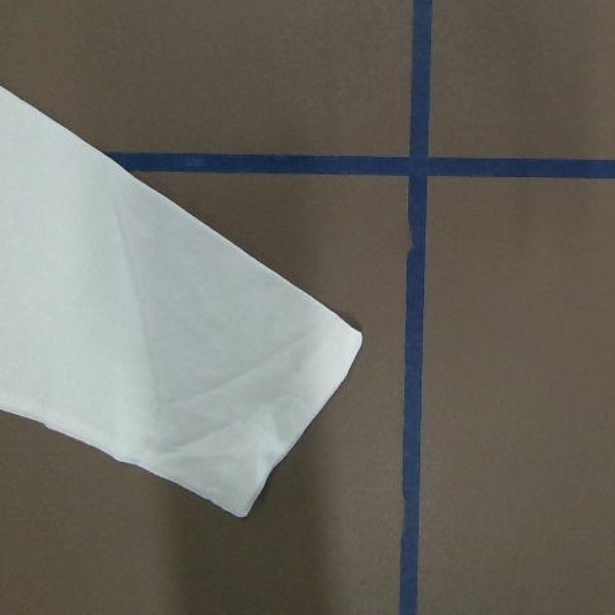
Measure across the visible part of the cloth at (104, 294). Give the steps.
Actual size ~ 14.6 cm
Edge pixels: (22, 415), (169, 200)
Apparent size = sqrt((169 - 22)**2 + (415 - 200)**2) = 260 px
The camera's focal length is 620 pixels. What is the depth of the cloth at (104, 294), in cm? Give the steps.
Depth = focal length * actual size / apparent size = 620 * 14.6 / 260 = 34.8 cm
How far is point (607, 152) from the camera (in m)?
0.330
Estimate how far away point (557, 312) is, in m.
0.337
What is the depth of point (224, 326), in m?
0.338
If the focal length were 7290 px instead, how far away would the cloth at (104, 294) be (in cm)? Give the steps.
Depth = focal length * actual size / apparent size = 7290 * 14.6 / 260 = 409.4 cm
